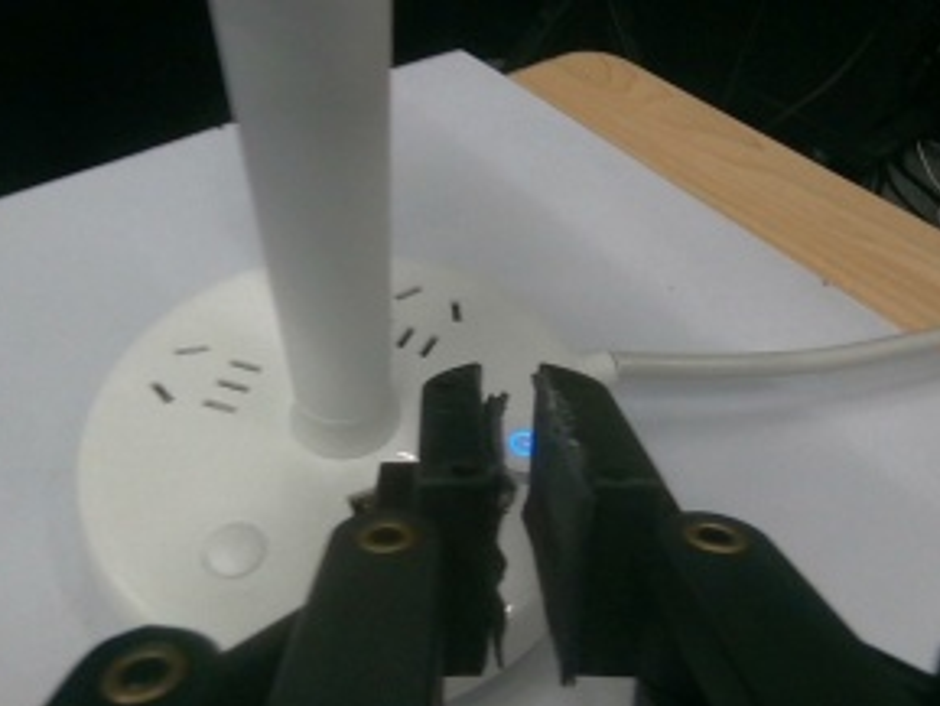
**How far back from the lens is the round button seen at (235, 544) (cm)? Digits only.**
13.5

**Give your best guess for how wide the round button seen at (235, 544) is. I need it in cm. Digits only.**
1.2

